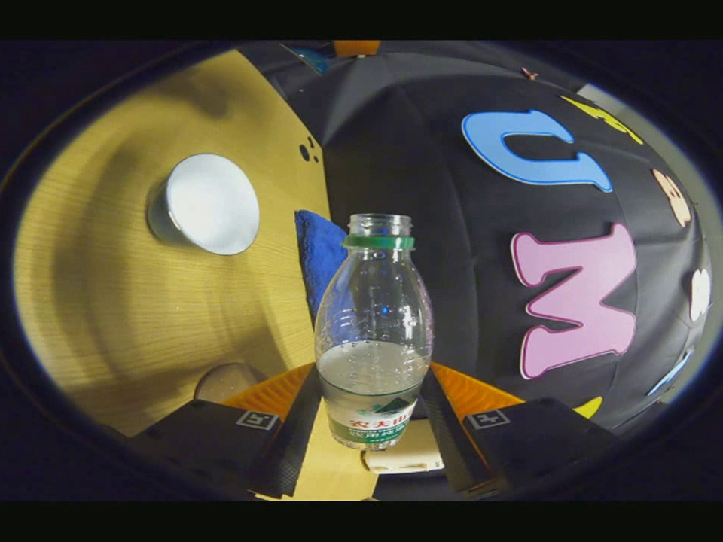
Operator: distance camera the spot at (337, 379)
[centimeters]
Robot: 11.0 centimeters
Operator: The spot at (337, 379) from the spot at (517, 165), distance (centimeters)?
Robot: 67.3 centimeters
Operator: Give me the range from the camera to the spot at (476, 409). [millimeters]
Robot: 81 millimeters
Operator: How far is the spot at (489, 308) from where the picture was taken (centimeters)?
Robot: 48.5 centimeters
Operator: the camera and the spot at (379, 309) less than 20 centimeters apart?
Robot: Yes
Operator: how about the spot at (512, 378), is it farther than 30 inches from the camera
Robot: No
